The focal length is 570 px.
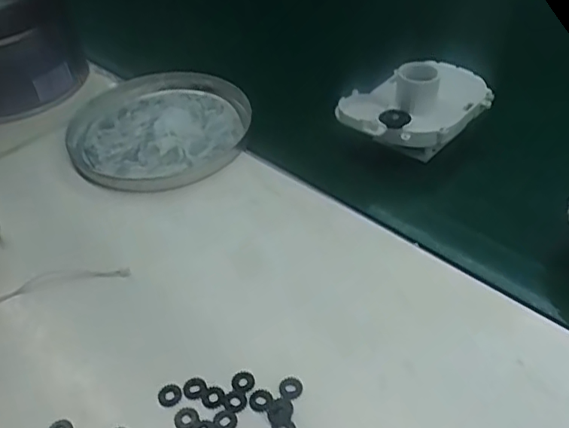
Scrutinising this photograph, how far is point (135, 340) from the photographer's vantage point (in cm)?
29.9

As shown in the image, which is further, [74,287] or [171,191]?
[171,191]

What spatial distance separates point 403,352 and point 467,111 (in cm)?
18.3

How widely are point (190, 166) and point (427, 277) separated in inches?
7.02

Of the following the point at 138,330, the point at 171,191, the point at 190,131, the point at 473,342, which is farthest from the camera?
the point at 190,131

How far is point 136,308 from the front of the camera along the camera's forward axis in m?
0.311

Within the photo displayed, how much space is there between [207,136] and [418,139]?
5.92 inches

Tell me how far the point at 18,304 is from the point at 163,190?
11.3 centimetres

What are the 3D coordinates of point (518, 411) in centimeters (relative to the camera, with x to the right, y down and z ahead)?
(10.2, 8.6, 24.8)

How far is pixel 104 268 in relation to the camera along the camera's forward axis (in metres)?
0.317

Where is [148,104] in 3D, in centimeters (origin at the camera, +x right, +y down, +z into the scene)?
(-10.6, -8.6, 44.5)

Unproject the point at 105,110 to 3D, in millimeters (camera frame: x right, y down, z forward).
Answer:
(-138, -80, 440)

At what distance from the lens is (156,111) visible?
43.8 centimetres

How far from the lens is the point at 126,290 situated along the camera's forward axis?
31.6cm

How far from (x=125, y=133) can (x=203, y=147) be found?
0.062 meters

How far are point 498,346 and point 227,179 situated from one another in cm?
19.5

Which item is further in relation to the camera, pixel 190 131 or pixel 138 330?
pixel 190 131

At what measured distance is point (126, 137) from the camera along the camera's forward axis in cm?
41.7

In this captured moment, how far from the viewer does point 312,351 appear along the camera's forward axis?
28.0 centimetres

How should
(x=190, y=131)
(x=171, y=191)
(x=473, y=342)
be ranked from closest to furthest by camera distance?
1. (x=473, y=342)
2. (x=171, y=191)
3. (x=190, y=131)

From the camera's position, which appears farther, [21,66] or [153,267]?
[21,66]

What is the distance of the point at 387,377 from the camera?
0.262m

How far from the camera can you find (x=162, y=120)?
1.401ft
